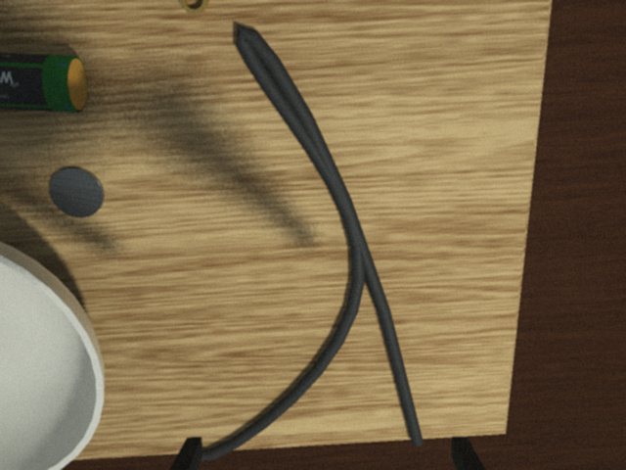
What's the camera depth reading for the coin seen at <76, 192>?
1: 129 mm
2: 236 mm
2

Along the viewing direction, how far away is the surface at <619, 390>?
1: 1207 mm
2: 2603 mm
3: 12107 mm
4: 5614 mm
1

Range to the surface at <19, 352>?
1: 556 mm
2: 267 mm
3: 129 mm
2

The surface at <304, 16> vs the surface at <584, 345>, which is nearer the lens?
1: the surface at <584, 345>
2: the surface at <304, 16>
2

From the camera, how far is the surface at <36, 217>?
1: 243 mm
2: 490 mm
1

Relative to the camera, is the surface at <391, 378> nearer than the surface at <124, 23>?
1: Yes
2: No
2

